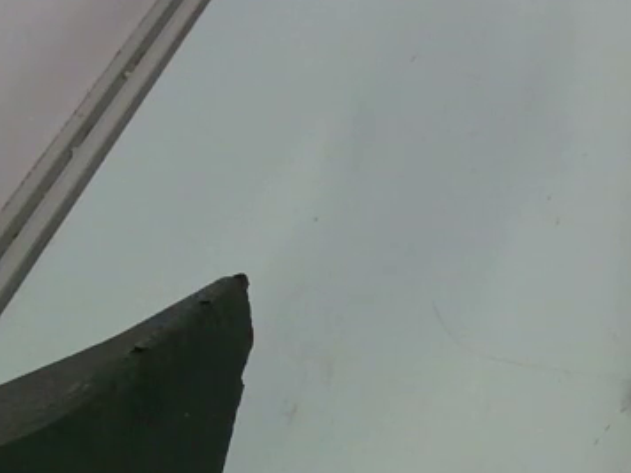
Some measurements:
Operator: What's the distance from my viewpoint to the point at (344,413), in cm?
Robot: around 43.2 cm
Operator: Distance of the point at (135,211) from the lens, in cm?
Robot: around 50.7 cm
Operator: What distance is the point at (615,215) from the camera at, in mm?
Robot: around 498 mm
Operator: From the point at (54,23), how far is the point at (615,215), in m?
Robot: around 0.400 m
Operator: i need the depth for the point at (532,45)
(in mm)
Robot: around 588 mm
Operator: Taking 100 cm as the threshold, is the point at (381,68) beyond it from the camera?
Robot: nope
